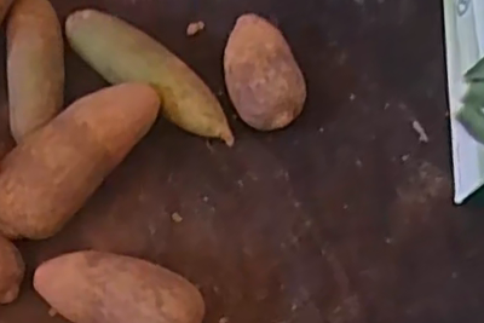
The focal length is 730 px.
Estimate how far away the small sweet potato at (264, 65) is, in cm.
73.6
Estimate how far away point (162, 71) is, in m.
0.709
